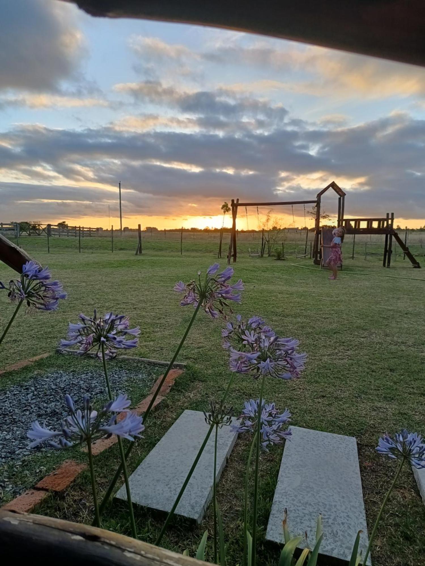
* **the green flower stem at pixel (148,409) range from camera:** 85.4 cm
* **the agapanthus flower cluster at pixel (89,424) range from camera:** 70.6 cm
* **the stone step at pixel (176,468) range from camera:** 180.5 cm
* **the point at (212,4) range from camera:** 115.8 cm
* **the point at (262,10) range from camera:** 115.9 cm
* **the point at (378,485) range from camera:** 180.4 cm
